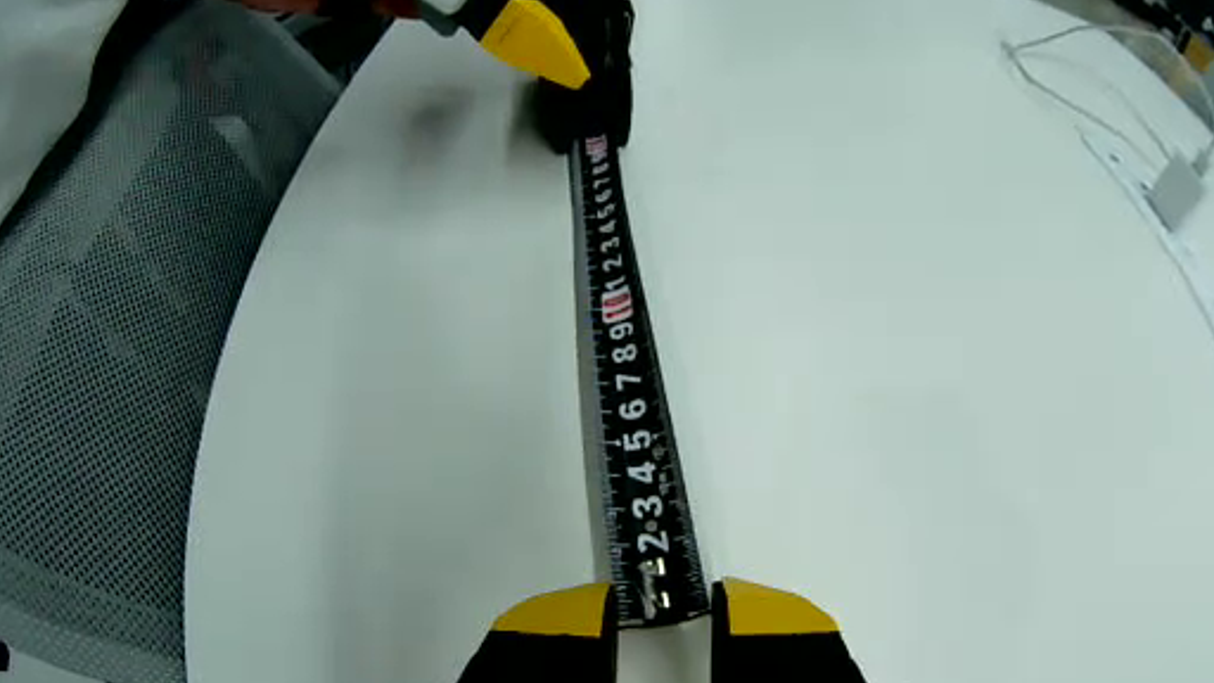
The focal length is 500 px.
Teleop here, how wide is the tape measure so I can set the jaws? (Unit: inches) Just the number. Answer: 1.0
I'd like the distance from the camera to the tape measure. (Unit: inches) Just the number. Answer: 5.8
